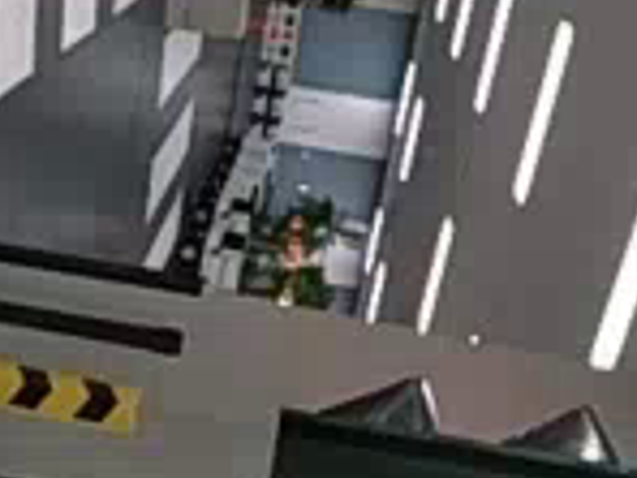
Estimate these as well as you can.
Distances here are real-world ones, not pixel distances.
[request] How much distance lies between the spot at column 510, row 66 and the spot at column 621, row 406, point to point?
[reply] 523.2 centimetres.
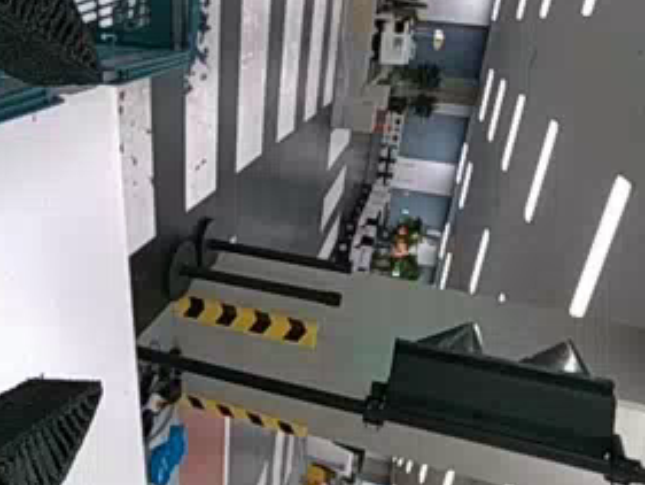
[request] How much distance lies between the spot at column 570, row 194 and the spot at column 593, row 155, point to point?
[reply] 53.3 centimetres.
